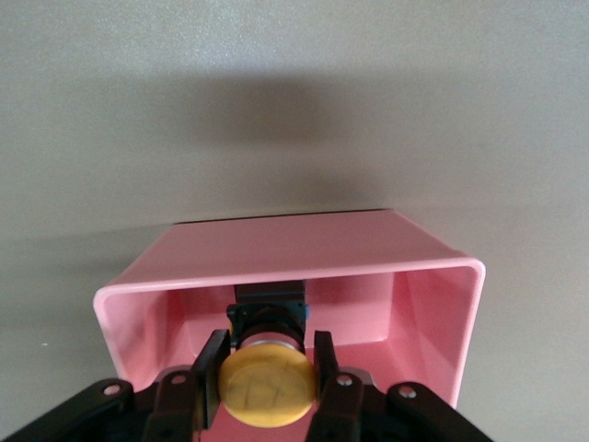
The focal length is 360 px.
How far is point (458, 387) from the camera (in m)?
0.159
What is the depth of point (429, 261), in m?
0.132
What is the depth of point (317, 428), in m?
0.088
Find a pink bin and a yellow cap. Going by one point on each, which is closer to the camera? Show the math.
Pink bin: at (393, 294), depth ≈ 21.9 cm
Yellow cap: at (267, 379), depth ≈ 12.7 cm
Compare the depths: 12.7 < 21.9
Closer to the camera: yellow cap
